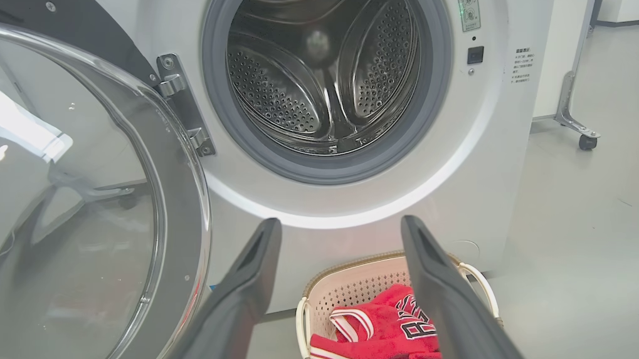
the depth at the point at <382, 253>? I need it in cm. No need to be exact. 54
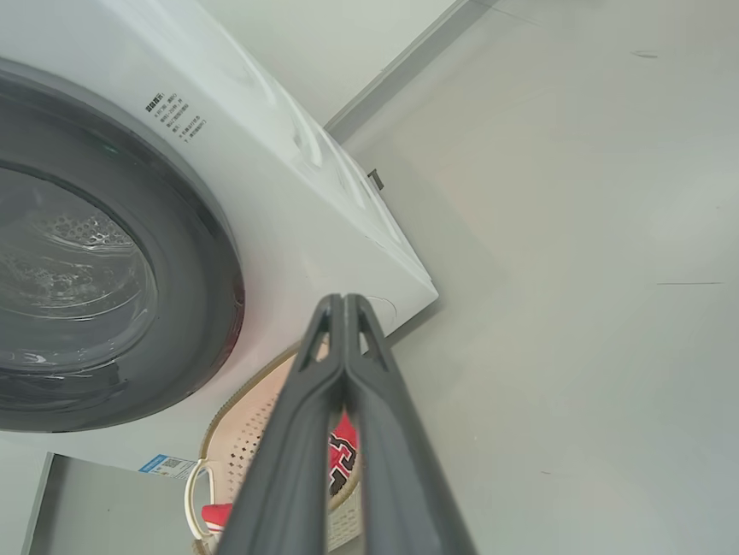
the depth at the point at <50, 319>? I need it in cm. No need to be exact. 48
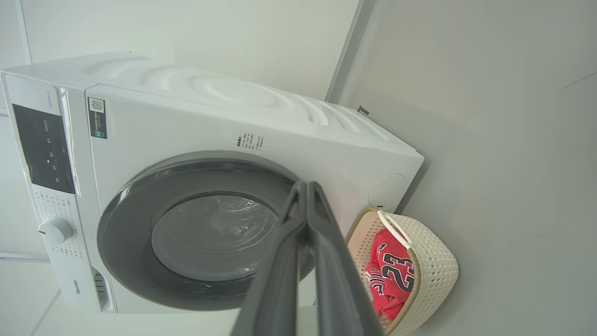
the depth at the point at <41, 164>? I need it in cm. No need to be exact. 35
